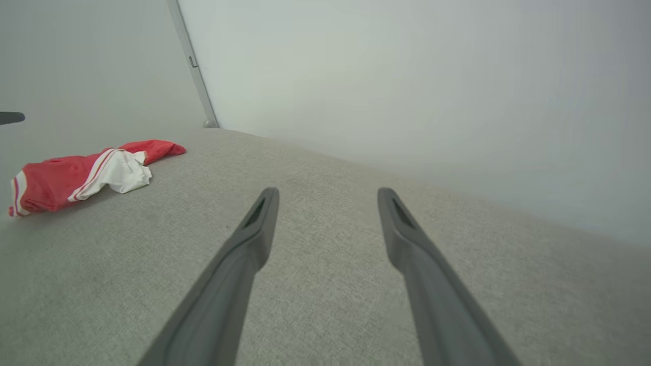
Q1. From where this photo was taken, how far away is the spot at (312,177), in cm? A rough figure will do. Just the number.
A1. 37

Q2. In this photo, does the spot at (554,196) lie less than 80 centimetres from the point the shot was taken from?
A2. yes

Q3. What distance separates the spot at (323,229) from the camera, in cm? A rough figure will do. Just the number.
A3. 27

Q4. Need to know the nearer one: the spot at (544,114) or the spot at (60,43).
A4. spot at (544,114)

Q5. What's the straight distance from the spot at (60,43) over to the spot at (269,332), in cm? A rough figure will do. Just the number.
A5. 86

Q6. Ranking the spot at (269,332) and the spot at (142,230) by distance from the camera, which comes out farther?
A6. spot at (142,230)

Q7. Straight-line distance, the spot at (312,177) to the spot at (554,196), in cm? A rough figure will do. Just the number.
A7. 42

